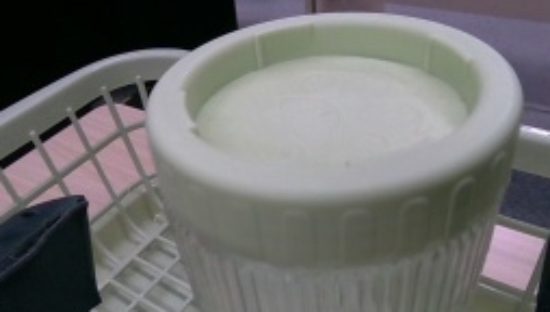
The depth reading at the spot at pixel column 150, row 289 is 316 millimetres.
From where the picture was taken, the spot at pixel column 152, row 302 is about 309 millimetres away.
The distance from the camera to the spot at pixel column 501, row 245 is 314 millimetres.
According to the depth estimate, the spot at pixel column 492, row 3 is 1295 millimetres from the camera.
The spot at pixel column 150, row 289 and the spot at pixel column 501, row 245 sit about 239 millimetres from each other.
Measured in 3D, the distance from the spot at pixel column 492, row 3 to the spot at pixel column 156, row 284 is 1284 millimetres.
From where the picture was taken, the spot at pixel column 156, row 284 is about 320 millimetres away.
